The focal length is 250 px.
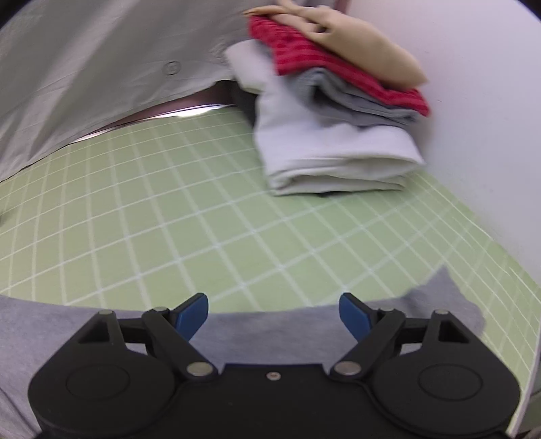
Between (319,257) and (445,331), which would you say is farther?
(319,257)

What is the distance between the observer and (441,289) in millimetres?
231

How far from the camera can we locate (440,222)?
0.31 m

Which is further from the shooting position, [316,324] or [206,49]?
[206,49]

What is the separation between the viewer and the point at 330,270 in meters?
0.23

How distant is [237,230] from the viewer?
0.790 ft

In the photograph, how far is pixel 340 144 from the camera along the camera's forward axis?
10.51 inches

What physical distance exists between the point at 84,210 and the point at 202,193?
14.2 cm

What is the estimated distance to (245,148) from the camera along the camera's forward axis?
13.56 inches

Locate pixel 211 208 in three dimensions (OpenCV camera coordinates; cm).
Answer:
(-6.9, -2.8, 25.4)

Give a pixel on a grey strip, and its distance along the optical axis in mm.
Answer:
(270, 331), 178 mm

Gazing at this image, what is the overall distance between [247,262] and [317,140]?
157 millimetres

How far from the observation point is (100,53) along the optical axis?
23.3 centimetres

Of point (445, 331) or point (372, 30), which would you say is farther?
point (372, 30)

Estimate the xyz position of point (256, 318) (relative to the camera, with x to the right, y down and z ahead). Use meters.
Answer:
(-0.016, 0.063, 0.182)

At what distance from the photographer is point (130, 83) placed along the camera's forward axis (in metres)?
0.31

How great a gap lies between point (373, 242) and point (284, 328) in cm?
14.2

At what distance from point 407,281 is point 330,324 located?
104 millimetres
